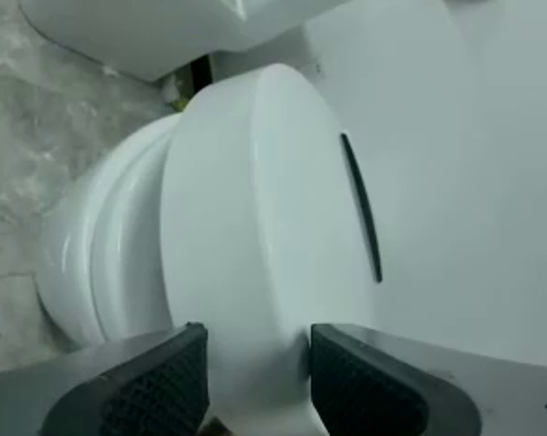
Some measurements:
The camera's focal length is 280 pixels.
Of point (126, 43) and point (353, 60), the camera is closer to point (126, 43).
Between point (383, 210) and point (12, 272), the object deeper in the scene is point (383, 210).
Point (491, 176) sits 59.3 cm from the camera.
